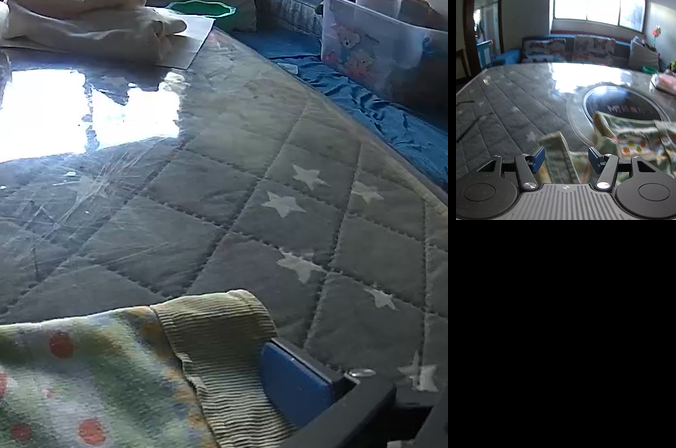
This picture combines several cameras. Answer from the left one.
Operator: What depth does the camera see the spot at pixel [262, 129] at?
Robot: 330 millimetres
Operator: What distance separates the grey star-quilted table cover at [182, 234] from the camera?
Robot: 223 millimetres
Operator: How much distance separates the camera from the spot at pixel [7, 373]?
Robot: 133 millimetres
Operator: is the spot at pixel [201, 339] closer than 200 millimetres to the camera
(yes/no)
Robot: yes
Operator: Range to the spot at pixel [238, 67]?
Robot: 436 millimetres
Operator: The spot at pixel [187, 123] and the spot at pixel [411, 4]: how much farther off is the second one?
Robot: 978 millimetres
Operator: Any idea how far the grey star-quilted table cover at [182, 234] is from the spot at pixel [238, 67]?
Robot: 264 millimetres
